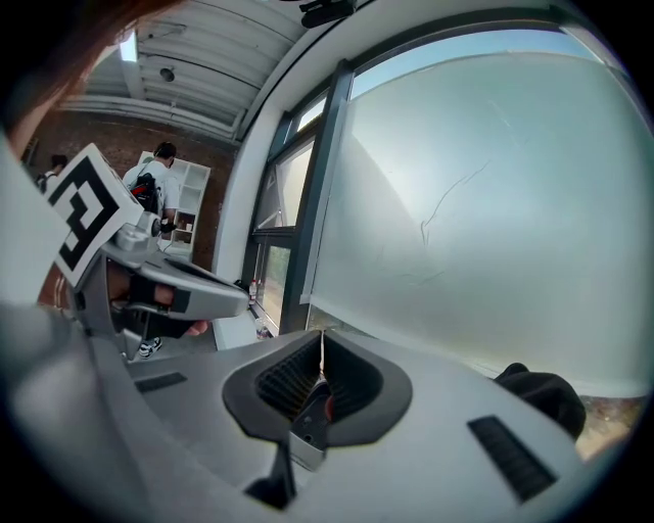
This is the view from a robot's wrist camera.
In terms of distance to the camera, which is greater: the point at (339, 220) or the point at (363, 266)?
It would be the point at (339, 220).

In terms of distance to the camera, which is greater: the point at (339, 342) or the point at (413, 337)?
It would be the point at (413, 337).

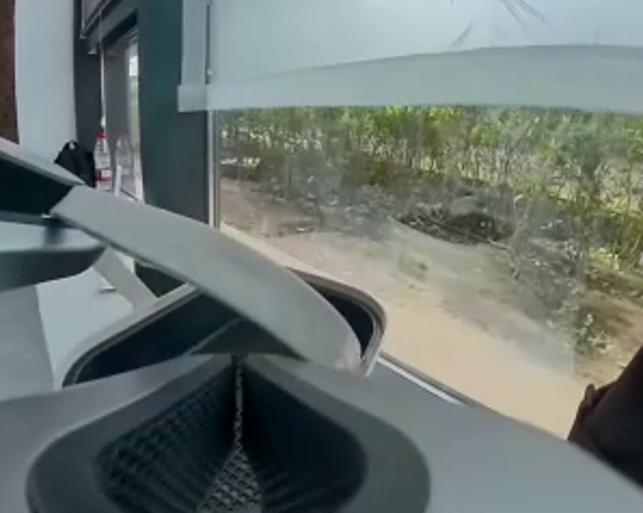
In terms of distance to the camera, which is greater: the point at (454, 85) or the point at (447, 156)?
It would be the point at (447, 156).

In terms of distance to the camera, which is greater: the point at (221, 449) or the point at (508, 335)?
It would be the point at (508, 335).

